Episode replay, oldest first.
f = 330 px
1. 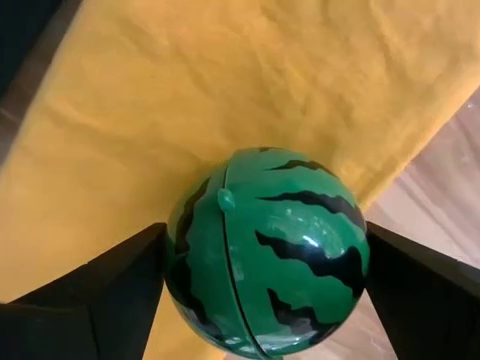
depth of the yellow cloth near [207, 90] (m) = 0.108
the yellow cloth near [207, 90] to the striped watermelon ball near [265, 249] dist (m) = 0.059
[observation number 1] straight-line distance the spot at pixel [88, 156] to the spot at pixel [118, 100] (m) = 0.024
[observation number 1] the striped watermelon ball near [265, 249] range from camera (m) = 0.076
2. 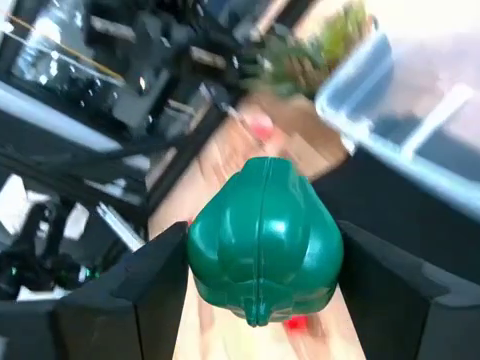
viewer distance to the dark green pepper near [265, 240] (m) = 0.082
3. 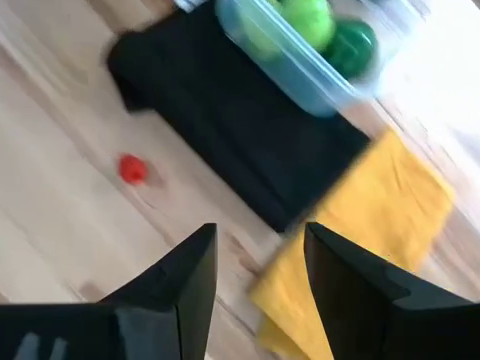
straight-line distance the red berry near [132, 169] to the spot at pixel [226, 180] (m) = 0.086
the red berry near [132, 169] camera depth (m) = 0.284
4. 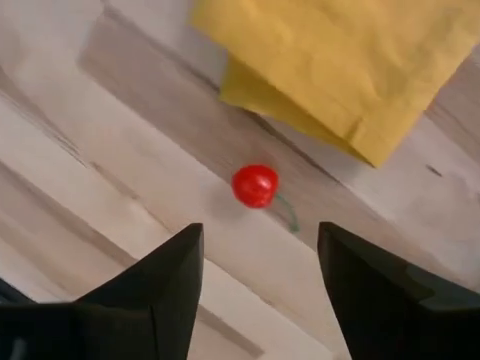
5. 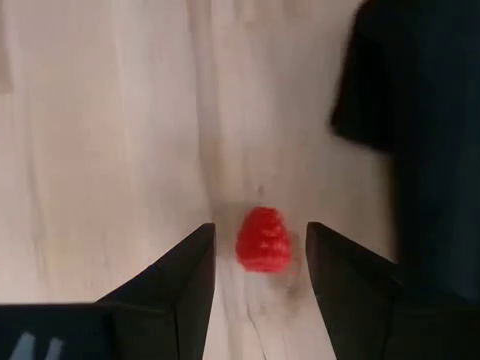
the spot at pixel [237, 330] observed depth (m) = 0.148
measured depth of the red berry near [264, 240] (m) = 0.133
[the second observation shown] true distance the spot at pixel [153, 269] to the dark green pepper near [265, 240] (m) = 0.028
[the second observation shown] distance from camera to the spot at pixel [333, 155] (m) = 0.369
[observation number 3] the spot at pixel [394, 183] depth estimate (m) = 0.344
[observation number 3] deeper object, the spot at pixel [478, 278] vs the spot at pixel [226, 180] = spot at pixel [478, 278]
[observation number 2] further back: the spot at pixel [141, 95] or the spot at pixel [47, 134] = spot at pixel [47, 134]
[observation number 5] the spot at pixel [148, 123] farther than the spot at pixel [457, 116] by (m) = 0.029
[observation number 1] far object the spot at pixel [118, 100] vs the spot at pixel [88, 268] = spot at pixel [118, 100]
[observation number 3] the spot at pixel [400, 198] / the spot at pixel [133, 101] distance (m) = 0.288
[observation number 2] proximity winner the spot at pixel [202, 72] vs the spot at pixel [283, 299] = spot at pixel [283, 299]
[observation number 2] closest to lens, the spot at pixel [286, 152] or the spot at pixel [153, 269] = spot at pixel [153, 269]
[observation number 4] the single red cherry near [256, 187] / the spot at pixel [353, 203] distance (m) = 0.063
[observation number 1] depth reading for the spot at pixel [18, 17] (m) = 0.092
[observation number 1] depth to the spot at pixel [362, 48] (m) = 0.103
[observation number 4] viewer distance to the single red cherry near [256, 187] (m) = 0.176
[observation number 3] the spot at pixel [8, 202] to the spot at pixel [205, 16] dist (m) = 0.253
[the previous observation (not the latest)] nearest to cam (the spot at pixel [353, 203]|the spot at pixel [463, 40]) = spot at pixel [463, 40]
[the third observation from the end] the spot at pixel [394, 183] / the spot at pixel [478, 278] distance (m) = 0.147
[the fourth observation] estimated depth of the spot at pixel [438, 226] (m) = 0.194
